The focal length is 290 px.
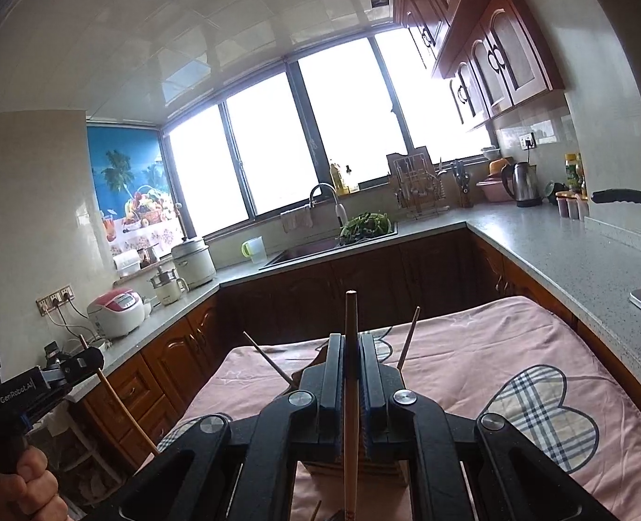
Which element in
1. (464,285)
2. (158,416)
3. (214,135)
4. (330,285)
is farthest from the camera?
(214,135)

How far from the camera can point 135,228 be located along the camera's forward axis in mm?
1875

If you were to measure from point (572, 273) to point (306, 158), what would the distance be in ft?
6.42

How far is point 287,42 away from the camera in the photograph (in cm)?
166.7

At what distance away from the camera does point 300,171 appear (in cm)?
215.0

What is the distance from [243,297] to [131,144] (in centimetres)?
166.8

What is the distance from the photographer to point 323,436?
0.07 metres

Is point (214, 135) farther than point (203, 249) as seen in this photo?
Yes

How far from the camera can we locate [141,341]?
1.05 meters

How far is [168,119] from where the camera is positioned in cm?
221.2

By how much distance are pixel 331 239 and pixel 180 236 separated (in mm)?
1432

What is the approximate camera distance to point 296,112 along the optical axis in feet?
6.66

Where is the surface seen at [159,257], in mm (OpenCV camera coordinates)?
(-1255, -27, 1986)

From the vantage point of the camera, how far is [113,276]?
1476 mm

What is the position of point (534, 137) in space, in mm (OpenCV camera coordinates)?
(1136, -684, 1135)

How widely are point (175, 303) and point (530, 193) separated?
199.7cm

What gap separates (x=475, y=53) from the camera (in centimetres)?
95.0

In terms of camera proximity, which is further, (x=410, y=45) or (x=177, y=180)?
(x=177, y=180)

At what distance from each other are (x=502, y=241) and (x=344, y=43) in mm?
1917

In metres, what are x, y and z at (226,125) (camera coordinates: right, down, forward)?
(-0.815, -1.136, 2.164)

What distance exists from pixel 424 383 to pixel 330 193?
5.295 feet

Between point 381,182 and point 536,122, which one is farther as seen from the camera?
point 381,182

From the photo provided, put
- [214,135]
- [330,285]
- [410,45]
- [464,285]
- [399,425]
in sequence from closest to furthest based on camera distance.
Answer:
[399,425]
[464,285]
[330,285]
[410,45]
[214,135]
